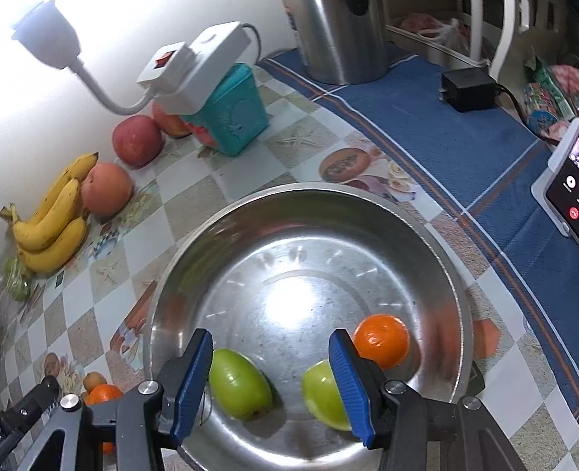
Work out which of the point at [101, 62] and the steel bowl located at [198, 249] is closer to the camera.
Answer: steel bowl located at [198, 249]
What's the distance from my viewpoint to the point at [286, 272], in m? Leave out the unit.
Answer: 0.216
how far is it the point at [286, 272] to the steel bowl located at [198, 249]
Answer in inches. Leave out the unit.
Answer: 2.9
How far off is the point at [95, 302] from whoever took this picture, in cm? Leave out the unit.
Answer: 25.1
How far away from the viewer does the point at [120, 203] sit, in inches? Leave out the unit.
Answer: 11.9
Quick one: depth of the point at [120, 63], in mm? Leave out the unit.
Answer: 290
